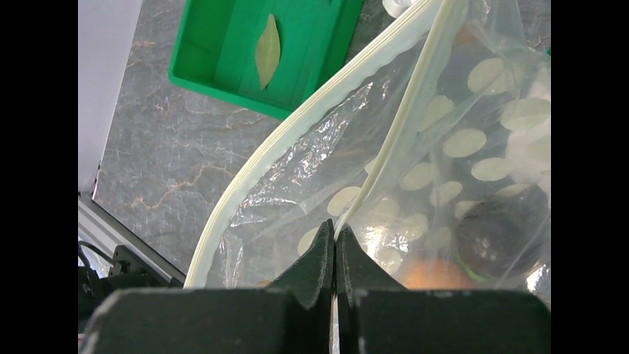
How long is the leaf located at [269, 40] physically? About 102 mm.
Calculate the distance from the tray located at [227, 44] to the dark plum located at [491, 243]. About 441 mm.
